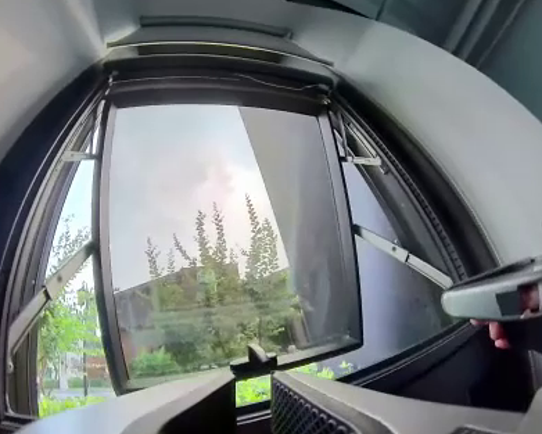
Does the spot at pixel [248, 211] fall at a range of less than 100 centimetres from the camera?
Yep.
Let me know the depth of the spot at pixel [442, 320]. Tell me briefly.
The depth of the spot at pixel [442, 320] is 34.6 centimetres.
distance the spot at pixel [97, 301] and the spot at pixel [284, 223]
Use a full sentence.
The distance from the spot at pixel [97, 301] to the spot at pixel [284, 223] is 50.2 centimetres.
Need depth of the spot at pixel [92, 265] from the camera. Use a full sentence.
The spot at pixel [92, 265] has a depth from the camera of 36.1 centimetres.
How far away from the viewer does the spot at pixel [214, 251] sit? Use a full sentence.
The distance from the camera to the spot at pixel [214, 251] is 49.7 centimetres.
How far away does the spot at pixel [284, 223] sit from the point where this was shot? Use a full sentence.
The z-distance from the camera to the spot at pixel [284, 223] is 58.4 centimetres.
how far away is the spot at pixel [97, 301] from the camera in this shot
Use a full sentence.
The picture puts the spot at pixel [97, 301] at a depth of 34.7 centimetres.
